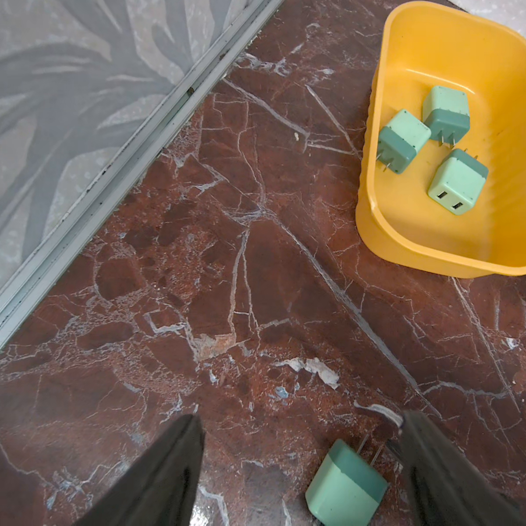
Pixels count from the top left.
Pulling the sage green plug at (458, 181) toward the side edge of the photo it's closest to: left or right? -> Right.
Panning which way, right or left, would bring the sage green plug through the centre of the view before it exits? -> Right.
